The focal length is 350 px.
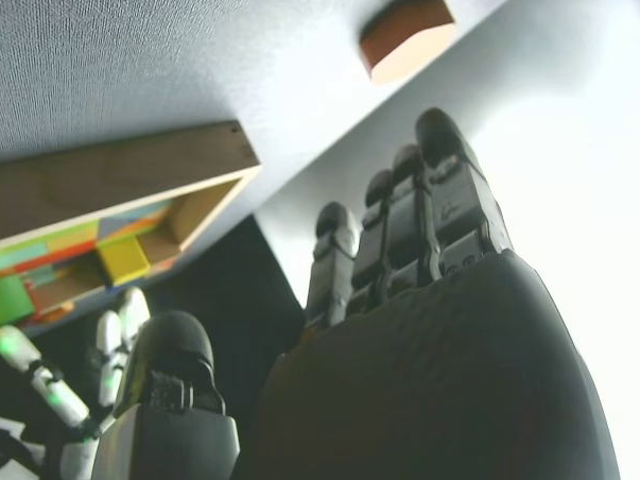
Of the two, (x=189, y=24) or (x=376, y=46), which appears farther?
(x=376, y=46)

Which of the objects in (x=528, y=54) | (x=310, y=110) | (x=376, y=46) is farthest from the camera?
(x=528, y=54)

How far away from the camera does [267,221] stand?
65.7cm

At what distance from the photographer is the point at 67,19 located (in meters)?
0.09

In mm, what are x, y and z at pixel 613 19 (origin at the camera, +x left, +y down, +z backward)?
(-252, -190, -284)

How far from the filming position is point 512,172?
0.40 meters

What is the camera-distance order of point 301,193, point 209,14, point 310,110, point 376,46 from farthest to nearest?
point 301,193, point 310,110, point 376,46, point 209,14

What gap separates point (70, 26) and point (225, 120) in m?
0.10

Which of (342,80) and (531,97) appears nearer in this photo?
(342,80)

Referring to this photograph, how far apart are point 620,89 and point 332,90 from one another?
28.7cm

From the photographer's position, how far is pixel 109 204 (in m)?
0.15

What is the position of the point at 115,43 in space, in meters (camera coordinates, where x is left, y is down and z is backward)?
(0.061, -0.058, -0.108)

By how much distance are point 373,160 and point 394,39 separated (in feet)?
1.08

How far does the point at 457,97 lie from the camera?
1.308ft

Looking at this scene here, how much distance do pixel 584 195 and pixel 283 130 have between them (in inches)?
13.31

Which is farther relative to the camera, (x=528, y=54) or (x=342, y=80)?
(x=528, y=54)

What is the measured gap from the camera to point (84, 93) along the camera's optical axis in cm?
12.3

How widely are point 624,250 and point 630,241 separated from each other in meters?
0.01

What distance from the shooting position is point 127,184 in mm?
159

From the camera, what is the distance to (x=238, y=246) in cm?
74.6

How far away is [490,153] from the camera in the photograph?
40.4cm

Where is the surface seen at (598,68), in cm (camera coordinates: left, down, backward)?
(-25.7, -15.9, -30.9)

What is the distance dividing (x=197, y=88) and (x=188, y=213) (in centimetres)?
15.3
